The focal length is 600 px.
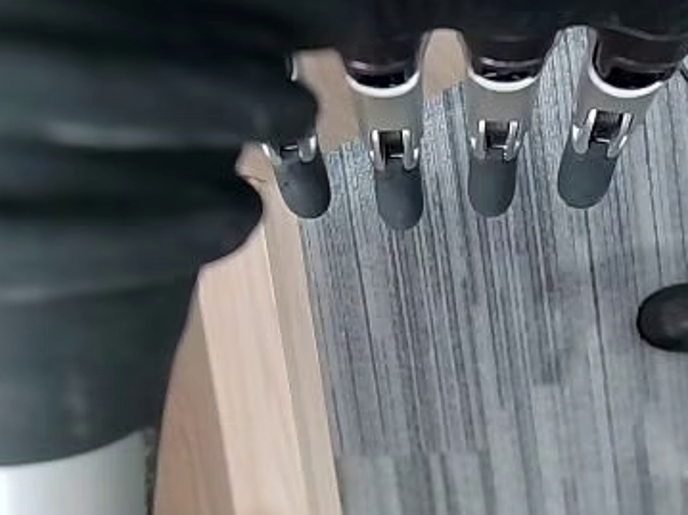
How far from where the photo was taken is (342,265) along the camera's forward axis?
735 millimetres

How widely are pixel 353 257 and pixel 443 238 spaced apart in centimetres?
11.4

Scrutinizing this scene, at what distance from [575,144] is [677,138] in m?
0.475

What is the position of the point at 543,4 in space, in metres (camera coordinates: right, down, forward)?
(0.025, -0.031, 0.079)

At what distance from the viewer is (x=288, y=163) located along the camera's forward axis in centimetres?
15.2

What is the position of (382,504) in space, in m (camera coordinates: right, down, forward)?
(0.046, 0.300, 0.701)

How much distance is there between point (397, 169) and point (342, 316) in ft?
1.861

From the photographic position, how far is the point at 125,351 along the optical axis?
0.202 feet

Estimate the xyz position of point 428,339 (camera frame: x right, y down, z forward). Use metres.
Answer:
(0.096, 0.094, 0.681)

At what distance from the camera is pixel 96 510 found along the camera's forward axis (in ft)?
0.222

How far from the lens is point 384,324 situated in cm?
70.7

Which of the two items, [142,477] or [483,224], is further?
[483,224]

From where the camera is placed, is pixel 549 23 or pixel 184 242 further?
pixel 549 23

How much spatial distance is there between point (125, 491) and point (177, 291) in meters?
0.026

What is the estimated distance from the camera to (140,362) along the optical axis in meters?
0.064

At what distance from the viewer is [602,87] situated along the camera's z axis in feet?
0.440

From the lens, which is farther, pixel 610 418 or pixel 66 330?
pixel 610 418

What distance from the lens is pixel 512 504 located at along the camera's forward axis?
629mm

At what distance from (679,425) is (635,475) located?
0.067m

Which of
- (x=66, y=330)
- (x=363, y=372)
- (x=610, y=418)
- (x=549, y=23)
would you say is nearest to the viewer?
(x=66, y=330)

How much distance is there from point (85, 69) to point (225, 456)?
739mm

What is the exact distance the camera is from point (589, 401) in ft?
1.962

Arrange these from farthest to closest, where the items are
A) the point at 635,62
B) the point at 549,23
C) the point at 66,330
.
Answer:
1. the point at 635,62
2. the point at 549,23
3. the point at 66,330
